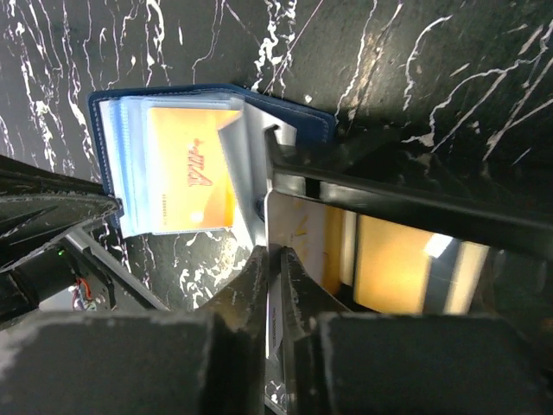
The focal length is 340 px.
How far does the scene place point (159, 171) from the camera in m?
0.200

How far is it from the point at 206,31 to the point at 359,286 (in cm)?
17.7

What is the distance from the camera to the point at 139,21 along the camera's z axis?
23.6 cm

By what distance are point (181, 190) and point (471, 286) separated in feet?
0.551

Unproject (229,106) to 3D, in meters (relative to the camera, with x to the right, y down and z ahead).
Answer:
(-0.028, -0.059, 0.189)

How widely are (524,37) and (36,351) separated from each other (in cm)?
16.6

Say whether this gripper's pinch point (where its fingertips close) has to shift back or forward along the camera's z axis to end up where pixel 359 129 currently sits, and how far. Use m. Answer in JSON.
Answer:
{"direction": "forward", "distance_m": 0.026}

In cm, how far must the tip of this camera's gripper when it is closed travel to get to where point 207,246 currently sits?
16.0

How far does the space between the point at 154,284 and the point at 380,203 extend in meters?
0.351

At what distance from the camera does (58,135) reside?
38.1cm

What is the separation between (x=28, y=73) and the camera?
36.2 cm

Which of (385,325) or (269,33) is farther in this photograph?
(269,33)

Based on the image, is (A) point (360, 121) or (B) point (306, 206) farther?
(A) point (360, 121)

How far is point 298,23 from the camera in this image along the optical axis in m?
0.172

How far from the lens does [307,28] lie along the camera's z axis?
0.557 ft

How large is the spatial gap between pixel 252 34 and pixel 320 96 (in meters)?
0.054

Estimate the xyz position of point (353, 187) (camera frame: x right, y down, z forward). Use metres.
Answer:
(0.021, -0.007, 0.097)

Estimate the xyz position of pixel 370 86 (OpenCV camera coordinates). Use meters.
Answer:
(0.044, -0.061, 0.163)

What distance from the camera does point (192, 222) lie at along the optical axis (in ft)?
0.750

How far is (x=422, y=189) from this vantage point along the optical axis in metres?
0.094

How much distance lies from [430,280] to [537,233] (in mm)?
91

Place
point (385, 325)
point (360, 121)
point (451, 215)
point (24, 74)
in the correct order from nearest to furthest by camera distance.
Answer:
point (385, 325) < point (451, 215) < point (360, 121) < point (24, 74)

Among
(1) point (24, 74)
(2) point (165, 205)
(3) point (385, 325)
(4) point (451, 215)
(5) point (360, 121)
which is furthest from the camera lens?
(1) point (24, 74)

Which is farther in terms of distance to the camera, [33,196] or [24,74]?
[24,74]

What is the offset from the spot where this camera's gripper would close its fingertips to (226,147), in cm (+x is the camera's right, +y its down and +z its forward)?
(-2.5, -5.2, 2.5)

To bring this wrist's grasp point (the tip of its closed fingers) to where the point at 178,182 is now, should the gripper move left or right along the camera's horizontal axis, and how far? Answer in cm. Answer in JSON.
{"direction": "left", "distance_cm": 6.0}

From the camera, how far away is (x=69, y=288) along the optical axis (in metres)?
0.507
